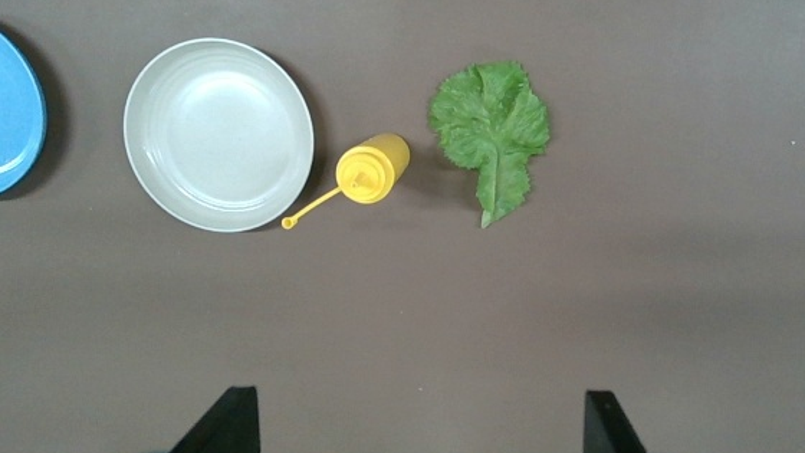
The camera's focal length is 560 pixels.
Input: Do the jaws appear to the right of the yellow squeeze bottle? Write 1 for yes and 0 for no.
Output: 1
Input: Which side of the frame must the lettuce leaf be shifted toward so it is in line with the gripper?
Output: left
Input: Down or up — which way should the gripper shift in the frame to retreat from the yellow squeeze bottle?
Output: down
